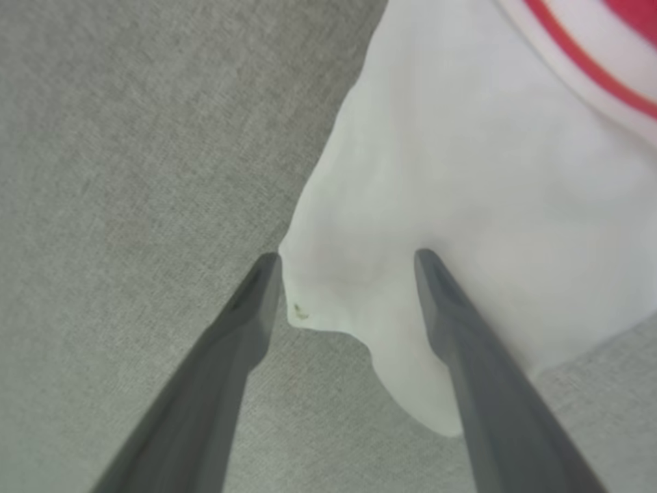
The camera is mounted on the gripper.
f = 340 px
Question: What depth would a depth sensor at the camera report for the surface at (200, 148)? Roughly is fine. Tell me briefly.
Answer: About 13 cm from the camera.

Question: At what distance from the camera does the surface at (583, 272) appear? Roughly is fine. Tell me briefly.
Answer: 11 cm or so.

Question: How far do you reckon the surface at (551, 368) is from the surface at (105, 337)? Roughly is fine. Tell me briefly.
Answer: 20 cm

